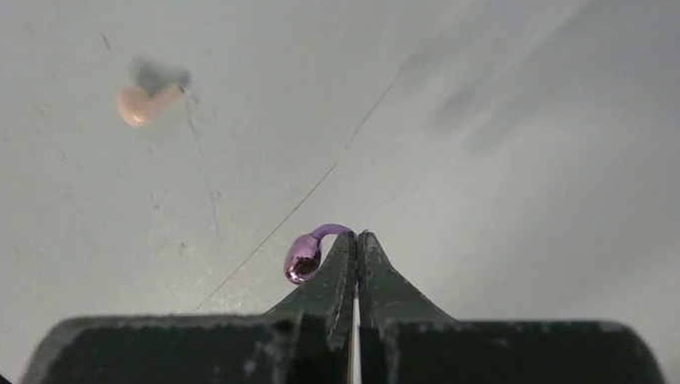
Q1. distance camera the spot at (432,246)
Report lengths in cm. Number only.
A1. 21.2

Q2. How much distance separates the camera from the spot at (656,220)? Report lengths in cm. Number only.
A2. 18.7

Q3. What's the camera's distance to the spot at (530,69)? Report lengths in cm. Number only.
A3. 17.5

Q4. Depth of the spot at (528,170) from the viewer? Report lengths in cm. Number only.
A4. 19.0

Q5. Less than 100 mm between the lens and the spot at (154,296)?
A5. no

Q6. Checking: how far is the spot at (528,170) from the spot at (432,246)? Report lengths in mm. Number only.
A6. 58

